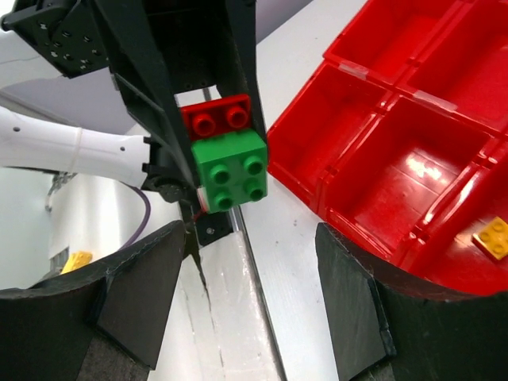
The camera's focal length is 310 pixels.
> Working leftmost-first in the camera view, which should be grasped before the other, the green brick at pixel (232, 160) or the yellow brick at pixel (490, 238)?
the green brick
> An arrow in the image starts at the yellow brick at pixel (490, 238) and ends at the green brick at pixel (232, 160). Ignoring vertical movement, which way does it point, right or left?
left
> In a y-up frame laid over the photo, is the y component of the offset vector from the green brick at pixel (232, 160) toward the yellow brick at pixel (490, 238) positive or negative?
negative
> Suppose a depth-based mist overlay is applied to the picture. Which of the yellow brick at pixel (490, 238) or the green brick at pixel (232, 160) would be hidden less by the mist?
the green brick
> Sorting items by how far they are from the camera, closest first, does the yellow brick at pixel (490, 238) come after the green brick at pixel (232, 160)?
yes
